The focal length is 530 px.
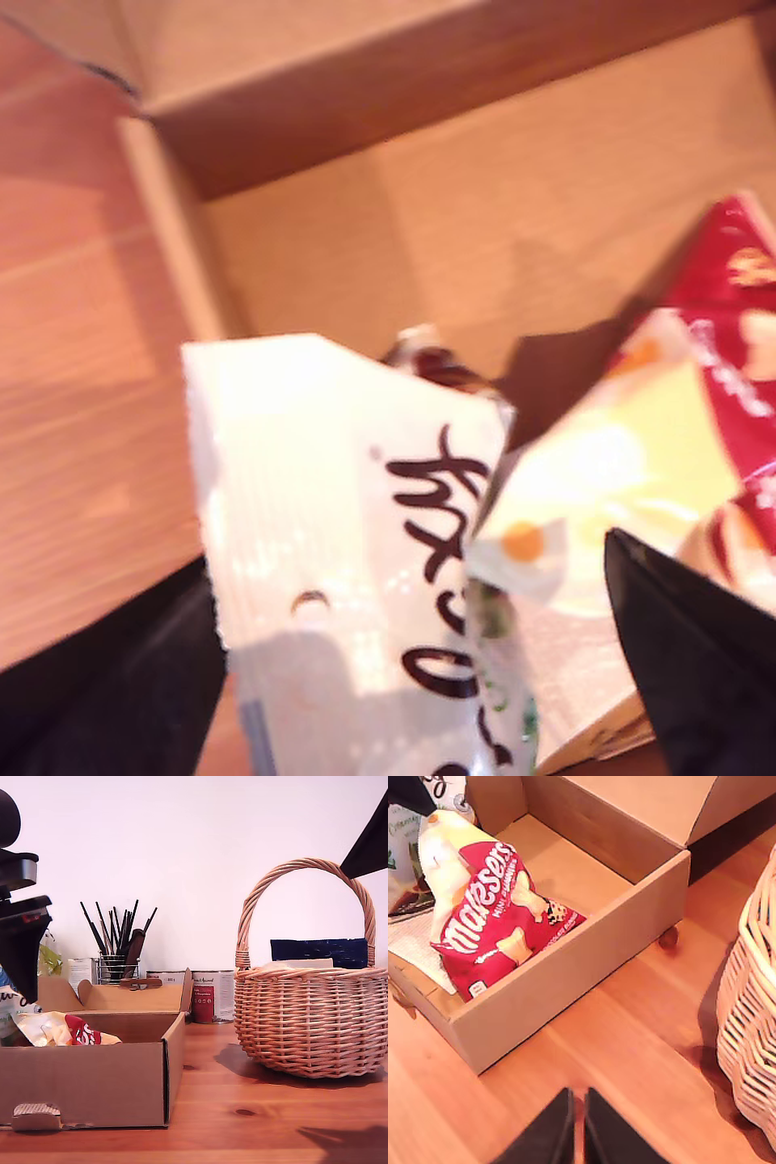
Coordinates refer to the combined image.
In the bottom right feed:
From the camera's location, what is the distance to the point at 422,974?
0.41m

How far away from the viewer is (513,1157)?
0.09m

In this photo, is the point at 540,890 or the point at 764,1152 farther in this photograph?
the point at 540,890

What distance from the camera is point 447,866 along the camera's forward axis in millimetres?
379

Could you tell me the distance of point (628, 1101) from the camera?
336mm

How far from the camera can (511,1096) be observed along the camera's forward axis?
344mm

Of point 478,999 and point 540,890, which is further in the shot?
point 540,890

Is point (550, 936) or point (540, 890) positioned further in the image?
point (540, 890)

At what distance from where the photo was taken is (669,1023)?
14.60 inches

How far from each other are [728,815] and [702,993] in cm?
13.3

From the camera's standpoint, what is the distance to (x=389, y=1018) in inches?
15.38

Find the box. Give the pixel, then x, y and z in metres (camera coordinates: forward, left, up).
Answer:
(574, 960), at (0.348, 0.005, 0.006)

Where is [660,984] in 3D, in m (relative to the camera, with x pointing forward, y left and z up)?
(0.393, -0.058, -0.011)

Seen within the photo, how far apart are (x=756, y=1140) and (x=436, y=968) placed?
0.26 meters

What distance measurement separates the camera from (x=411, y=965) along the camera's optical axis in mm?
419

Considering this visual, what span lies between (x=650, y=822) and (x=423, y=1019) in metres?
0.22

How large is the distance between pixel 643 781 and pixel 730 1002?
0.24m

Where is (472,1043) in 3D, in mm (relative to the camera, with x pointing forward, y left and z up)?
(324, 68, -45)
